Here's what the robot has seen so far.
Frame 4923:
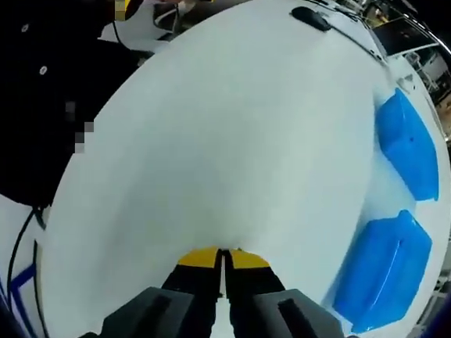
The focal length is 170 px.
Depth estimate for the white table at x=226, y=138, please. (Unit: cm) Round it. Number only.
15
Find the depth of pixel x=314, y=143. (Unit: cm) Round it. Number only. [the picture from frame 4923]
15
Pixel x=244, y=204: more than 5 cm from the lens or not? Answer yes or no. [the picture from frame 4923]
Yes
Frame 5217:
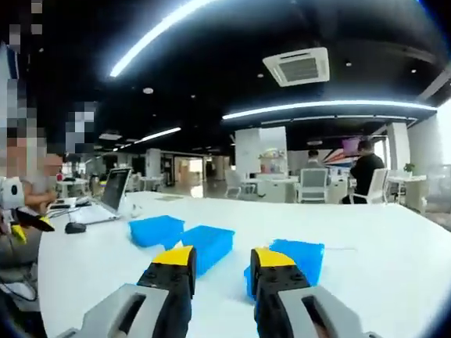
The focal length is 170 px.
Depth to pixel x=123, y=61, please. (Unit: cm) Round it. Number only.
163
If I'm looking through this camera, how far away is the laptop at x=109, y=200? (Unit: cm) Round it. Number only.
72
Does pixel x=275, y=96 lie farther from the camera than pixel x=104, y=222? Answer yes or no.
Yes
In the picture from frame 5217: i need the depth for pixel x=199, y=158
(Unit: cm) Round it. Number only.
436
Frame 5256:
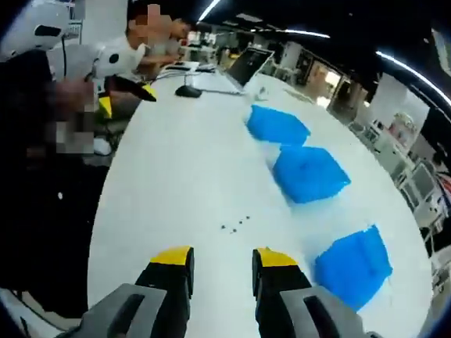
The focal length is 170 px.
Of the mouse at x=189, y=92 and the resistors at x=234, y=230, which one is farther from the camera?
mouse
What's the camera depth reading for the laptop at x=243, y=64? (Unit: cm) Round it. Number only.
74
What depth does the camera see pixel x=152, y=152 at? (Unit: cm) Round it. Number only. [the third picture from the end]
14
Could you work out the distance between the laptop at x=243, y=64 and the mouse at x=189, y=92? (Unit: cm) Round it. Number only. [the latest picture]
40
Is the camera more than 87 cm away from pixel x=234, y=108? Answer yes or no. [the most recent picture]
No
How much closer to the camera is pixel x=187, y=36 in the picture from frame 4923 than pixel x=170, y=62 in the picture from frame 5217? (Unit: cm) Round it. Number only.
184
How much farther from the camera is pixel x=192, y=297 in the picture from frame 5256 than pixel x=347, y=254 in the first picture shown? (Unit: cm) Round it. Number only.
4
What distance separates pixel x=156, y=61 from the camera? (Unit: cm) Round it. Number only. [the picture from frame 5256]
96
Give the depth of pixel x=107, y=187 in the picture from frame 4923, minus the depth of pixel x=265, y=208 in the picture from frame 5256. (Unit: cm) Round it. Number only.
-14
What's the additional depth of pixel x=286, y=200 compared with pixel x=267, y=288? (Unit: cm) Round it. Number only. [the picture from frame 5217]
297
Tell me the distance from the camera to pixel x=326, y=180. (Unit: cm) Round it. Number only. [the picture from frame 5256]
37
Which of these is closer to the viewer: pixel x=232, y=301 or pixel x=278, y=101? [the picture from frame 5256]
pixel x=232, y=301
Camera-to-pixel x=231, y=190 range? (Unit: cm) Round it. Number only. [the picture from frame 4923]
13
